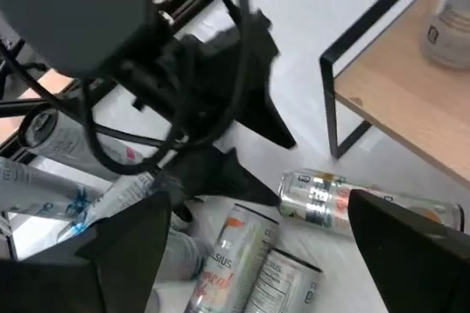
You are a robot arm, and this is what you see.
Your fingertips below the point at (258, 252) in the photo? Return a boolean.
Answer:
False.
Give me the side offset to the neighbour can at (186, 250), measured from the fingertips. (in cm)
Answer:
5.9cm to the left, more or less.
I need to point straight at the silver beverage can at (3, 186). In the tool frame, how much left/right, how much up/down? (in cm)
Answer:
Move the gripper 25.8cm to the left and 8.1cm down.
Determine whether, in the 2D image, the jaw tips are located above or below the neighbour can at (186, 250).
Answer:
In the 2D image, the jaw tips are above the neighbour can at (186, 250).
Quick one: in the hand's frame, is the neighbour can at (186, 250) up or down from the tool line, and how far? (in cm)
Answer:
The up/down offset of the neighbour can at (186, 250) from the tool axis, in the gripper's own frame, is 13.3cm down.
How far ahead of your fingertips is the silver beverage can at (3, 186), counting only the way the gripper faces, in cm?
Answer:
Looks like 17.3cm.
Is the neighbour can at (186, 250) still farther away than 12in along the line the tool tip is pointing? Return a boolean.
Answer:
False
